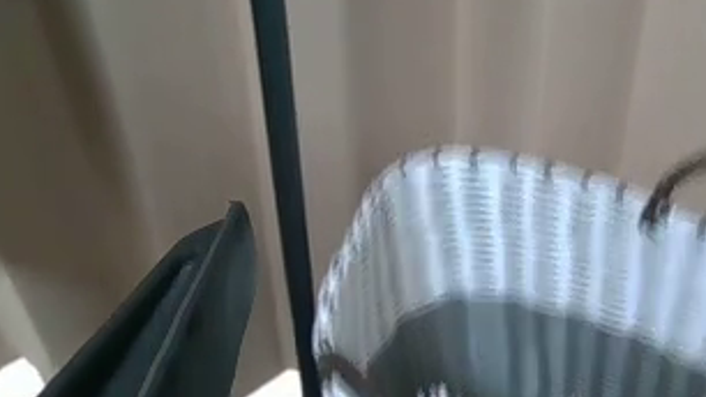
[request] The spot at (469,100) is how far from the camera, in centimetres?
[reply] 66.3 centimetres
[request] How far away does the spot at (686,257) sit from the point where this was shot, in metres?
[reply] 0.545 metres
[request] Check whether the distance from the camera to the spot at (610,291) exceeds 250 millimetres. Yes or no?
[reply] Yes
